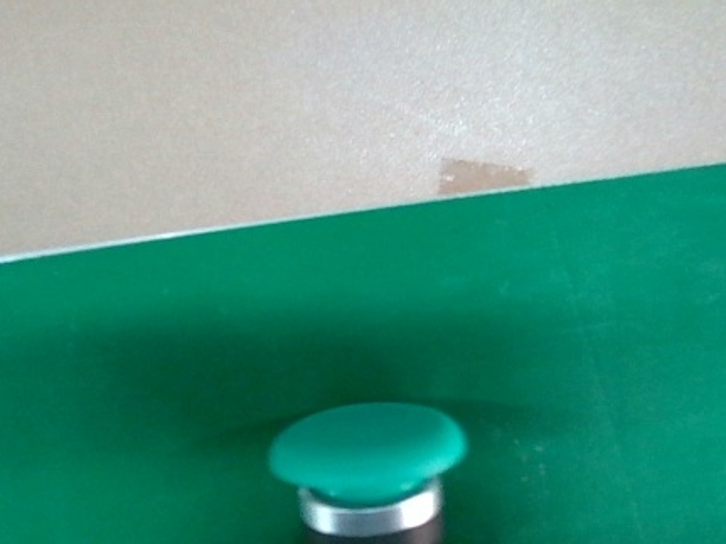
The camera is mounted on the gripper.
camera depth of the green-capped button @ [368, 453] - 5.2 inches.
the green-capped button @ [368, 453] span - 1.6 inches.
